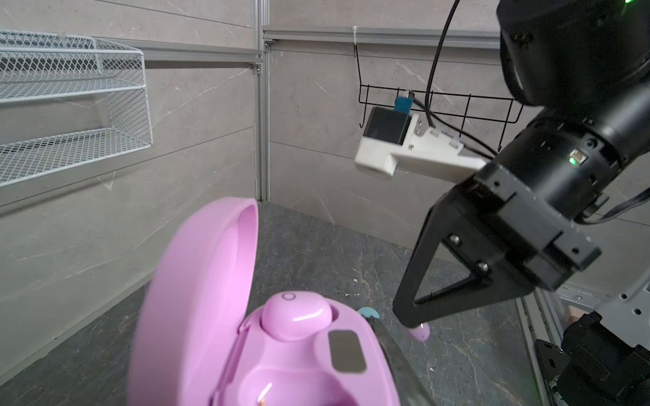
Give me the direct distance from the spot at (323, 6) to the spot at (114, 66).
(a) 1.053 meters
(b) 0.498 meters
(b)
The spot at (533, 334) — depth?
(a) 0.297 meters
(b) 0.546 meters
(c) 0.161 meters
(b)
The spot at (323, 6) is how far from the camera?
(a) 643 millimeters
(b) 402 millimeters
(a)
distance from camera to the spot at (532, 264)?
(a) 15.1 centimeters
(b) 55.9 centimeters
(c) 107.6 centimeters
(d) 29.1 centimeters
(a)
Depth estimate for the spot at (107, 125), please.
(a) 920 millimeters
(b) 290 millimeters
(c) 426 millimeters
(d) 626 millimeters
(c)
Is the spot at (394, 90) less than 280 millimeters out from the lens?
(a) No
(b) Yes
(a)
